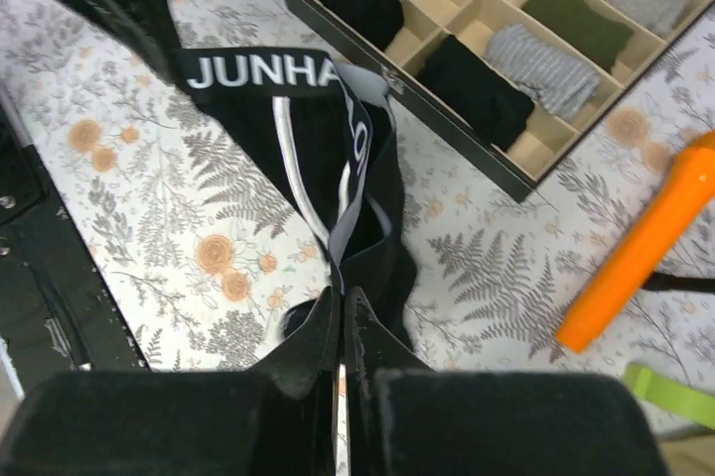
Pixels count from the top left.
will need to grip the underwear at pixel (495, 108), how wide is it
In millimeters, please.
48
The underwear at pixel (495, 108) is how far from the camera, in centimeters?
36
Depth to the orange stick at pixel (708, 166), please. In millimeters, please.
357
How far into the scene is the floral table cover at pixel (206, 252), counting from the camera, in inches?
17
